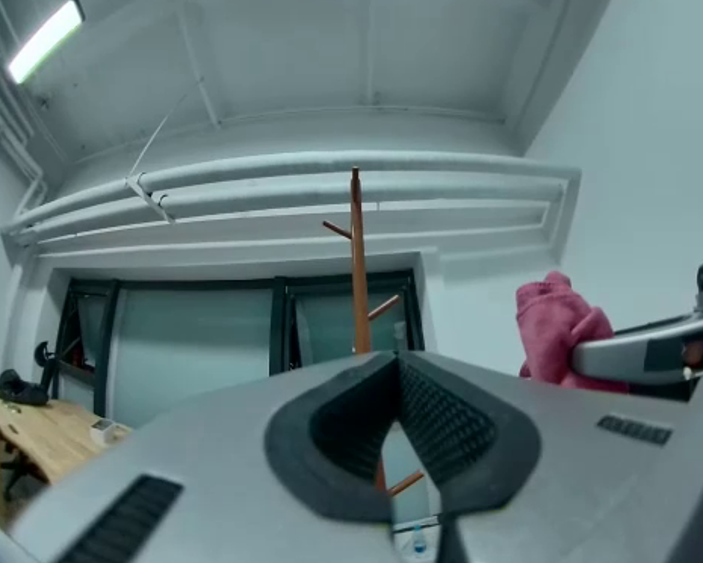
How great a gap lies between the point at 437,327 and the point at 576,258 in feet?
3.347

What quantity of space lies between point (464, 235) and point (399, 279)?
51.6 cm

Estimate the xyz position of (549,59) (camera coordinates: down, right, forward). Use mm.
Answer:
(-1549, 1359, 751)

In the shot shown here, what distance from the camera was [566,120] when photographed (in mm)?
802

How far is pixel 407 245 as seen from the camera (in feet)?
4.169

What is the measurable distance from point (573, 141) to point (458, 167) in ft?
2.920

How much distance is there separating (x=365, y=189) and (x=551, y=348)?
103.0 centimetres

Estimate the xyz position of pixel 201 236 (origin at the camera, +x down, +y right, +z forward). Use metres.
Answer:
(-0.253, -0.961, 1.341)

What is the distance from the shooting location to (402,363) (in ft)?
0.352

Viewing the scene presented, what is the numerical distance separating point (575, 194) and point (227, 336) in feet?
7.907

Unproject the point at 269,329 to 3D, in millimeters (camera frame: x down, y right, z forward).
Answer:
(315, -532, 1489)

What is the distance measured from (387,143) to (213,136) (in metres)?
1.441

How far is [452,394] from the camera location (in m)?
0.071

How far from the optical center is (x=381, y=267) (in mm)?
1435

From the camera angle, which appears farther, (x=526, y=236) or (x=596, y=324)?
(x=526, y=236)

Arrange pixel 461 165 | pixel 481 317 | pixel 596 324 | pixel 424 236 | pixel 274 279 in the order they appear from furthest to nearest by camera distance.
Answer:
pixel 274 279
pixel 424 236
pixel 481 317
pixel 461 165
pixel 596 324

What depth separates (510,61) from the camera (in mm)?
1050

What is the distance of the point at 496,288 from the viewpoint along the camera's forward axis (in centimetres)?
117.5

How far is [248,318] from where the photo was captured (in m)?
1.513

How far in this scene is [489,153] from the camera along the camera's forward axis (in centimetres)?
142.7

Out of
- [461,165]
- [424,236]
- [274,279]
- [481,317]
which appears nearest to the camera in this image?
[461,165]

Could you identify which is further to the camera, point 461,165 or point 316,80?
point 316,80

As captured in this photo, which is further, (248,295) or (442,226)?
(248,295)
